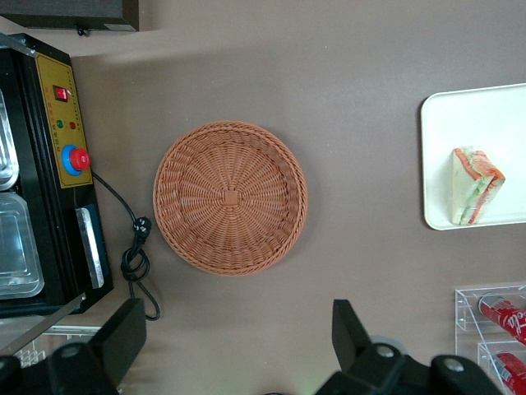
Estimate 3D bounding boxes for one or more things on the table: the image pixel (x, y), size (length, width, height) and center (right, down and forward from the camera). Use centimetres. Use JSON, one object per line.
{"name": "round wicker tray", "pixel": [230, 198], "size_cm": [28.3, 28.3, 5.8], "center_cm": [-6.2, 0.5, 62.4]}

